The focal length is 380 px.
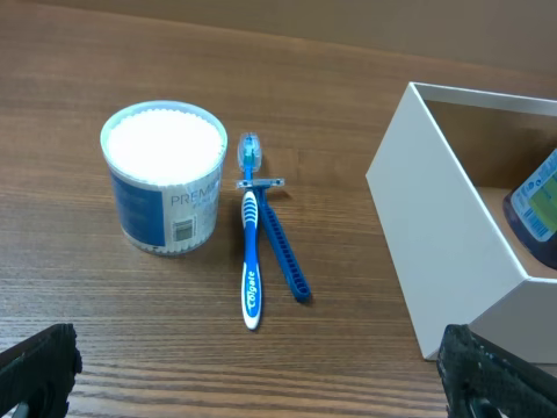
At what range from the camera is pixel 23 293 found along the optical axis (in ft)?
0.769

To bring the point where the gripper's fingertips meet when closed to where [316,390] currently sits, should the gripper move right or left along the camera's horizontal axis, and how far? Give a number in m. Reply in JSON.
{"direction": "right", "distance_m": 0.028}

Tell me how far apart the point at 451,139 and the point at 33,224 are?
35.5 centimetres

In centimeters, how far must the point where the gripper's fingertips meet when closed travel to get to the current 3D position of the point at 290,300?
17.7

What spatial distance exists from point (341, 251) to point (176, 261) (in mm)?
130

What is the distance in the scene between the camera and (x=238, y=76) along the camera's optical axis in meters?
0.470

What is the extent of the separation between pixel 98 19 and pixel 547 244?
0.594 m

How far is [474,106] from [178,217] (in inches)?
10.14

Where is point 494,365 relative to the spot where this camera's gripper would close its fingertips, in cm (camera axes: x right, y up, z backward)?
(4.8, 0.3, 2.0)

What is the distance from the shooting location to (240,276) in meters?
0.274

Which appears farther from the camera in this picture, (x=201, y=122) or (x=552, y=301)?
(x=201, y=122)

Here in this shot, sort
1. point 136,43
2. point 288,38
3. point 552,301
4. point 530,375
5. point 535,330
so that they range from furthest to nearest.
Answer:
1. point 288,38
2. point 136,43
3. point 535,330
4. point 552,301
5. point 530,375

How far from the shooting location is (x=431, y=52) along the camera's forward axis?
2.009 feet

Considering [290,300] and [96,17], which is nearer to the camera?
[290,300]

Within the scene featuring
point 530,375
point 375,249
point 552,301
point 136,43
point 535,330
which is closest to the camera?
point 530,375

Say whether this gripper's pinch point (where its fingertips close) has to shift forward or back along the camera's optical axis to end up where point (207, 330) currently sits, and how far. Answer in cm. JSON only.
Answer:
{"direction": "forward", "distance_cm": 14.7}

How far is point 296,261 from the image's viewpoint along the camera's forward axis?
0.282m

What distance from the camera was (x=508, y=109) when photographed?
1.066ft

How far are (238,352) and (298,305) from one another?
55mm

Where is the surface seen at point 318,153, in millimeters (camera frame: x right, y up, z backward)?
(41, 57, -390)

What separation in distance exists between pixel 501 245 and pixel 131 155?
0.702 ft

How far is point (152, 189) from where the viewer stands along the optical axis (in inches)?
8.70

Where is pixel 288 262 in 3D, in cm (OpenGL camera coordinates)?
(0.7, -4.0, -27.9)

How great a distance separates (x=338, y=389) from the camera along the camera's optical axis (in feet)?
0.763

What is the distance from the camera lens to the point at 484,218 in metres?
0.212

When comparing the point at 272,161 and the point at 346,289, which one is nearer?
the point at 346,289

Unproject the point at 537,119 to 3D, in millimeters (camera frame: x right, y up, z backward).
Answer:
(224, 78, -334)
